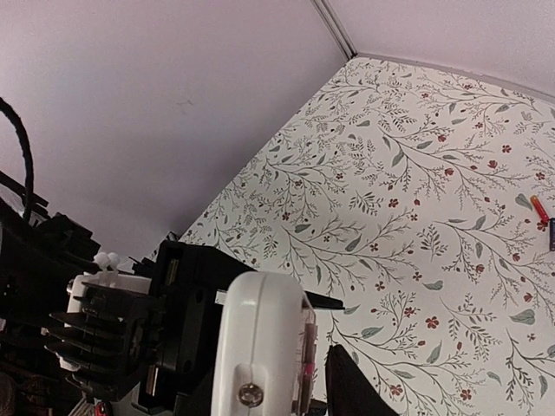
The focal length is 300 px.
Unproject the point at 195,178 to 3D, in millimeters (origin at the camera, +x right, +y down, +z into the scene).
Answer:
(-214, -74, 741)

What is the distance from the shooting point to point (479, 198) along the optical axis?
36.2cm

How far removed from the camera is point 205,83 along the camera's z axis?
0.644 m

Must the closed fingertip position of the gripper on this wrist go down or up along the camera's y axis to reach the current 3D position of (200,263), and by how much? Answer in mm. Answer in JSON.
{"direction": "up", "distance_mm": 22}

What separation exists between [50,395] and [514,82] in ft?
12.498

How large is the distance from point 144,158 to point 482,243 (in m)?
0.693

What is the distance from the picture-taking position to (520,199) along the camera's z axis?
0.319 metres

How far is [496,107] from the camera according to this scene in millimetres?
408

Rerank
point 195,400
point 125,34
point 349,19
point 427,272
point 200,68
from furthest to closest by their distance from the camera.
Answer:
point 349,19
point 200,68
point 125,34
point 427,272
point 195,400

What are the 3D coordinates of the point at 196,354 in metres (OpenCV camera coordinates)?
(-0.042, 0.076, 0.136)

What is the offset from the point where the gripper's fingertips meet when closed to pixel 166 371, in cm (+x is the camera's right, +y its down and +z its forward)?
(-6.0, 3.3, 3.8)

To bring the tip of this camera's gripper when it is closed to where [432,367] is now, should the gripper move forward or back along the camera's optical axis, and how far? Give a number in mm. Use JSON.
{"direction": "forward", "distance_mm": 196}

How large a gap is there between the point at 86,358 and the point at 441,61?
0.731m

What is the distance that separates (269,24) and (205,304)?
71.3 cm

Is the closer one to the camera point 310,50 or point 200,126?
point 200,126

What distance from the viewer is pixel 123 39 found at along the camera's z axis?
0.502m

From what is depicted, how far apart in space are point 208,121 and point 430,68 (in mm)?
536

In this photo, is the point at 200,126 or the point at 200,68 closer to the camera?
the point at 200,68

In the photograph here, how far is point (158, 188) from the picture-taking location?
0.701 m

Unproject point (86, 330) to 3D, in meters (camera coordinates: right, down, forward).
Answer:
(-0.054, 0.035, 0.066)

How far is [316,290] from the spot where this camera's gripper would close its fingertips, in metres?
0.363

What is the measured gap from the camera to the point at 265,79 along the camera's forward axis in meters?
0.713

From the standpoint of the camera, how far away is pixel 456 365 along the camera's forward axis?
27.4cm

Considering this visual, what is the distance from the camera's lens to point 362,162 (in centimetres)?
52.7

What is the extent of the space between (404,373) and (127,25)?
2.564 ft

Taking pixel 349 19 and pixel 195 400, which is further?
pixel 349 19

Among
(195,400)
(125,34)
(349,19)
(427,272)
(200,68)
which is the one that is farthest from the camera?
(349,19)
